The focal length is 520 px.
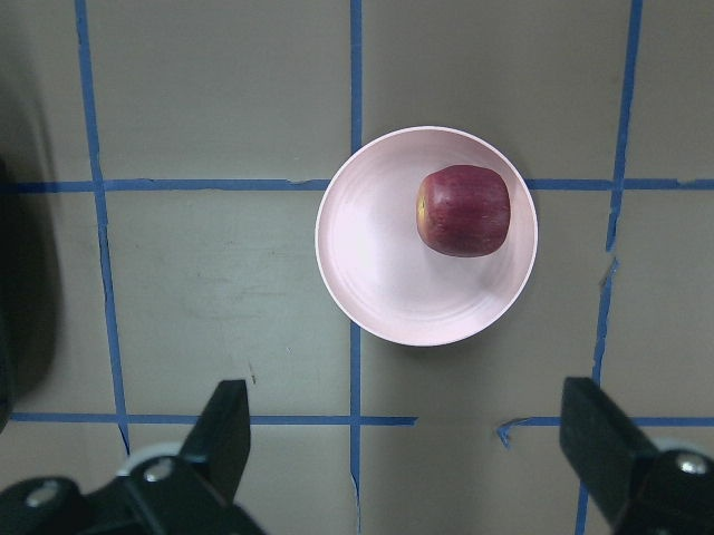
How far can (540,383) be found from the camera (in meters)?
0.517

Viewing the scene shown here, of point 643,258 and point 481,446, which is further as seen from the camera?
point 481,446

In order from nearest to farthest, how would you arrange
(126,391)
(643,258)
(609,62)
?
(609,62) < (643,258) < (126,391)

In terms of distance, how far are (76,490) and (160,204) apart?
1.386ft

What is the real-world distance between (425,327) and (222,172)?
236mm

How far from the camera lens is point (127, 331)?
20.12 inches

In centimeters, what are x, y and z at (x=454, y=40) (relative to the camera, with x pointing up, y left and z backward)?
(19.5, -7.6, -45.2)

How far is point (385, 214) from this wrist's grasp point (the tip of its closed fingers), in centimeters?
32.9

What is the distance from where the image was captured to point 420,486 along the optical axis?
0.543m

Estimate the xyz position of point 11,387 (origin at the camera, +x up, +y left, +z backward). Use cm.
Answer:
(-11.6, 33.6, -49.3)

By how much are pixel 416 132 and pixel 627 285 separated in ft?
0.820

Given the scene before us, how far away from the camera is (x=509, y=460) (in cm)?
53.6

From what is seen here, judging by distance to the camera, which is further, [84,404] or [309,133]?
[84,404]

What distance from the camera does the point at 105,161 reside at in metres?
0.477

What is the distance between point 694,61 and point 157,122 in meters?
0.475

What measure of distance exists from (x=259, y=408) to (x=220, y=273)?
0.143 meters

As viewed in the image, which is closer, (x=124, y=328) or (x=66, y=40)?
(x=66, y=40)

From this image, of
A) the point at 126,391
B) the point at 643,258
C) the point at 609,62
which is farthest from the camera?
the point at 126,391

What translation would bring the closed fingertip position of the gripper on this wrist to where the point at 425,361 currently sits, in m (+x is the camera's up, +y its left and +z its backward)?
(-0.056, -0.047, -0.355)

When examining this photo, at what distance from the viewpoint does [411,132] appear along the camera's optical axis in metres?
0.441

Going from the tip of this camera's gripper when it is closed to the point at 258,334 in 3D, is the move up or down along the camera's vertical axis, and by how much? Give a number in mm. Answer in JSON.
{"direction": "down", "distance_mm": 29}

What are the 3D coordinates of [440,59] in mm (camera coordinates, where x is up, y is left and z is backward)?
(180, -64, -455)

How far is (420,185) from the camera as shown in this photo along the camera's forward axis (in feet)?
1.546

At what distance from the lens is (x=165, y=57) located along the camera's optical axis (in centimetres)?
45.7

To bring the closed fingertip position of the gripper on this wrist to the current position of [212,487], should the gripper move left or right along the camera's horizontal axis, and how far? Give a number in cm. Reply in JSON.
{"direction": "left", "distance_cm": 4.3}

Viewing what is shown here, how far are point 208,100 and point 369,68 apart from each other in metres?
0.146

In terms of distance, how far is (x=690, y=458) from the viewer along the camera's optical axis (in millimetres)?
99
